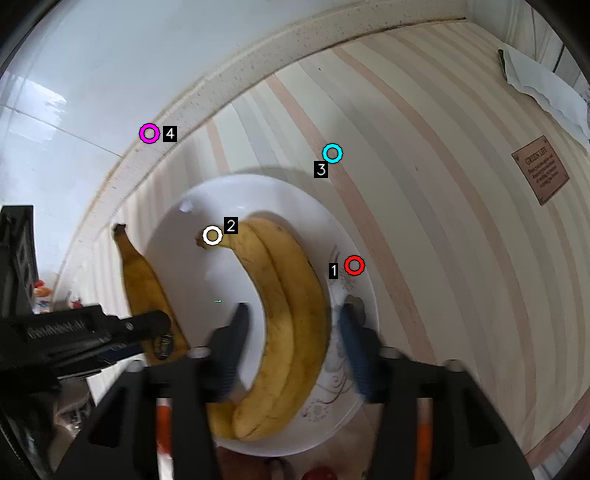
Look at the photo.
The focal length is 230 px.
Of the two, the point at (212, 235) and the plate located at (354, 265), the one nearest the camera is the plate located at (354, 265).
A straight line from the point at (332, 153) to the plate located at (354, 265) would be 8.5 centimeters long.
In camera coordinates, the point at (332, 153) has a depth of 14.8 centimeters.
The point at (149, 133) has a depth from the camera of 18.5 centimeters.
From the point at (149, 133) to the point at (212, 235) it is 16.2 centimeters.
